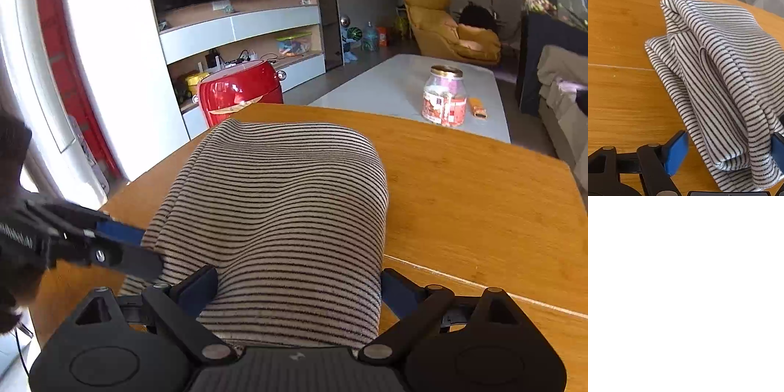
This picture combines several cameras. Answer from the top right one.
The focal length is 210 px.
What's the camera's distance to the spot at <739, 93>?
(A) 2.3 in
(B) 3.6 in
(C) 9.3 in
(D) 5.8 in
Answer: D
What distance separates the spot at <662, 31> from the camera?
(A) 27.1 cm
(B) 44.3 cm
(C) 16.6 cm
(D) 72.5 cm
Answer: A
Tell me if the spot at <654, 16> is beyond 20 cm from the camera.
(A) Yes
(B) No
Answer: A
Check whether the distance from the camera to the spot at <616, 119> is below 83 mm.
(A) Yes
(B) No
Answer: B
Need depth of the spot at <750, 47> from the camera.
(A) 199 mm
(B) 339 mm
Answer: A
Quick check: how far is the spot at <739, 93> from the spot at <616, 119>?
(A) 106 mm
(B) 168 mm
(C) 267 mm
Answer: A
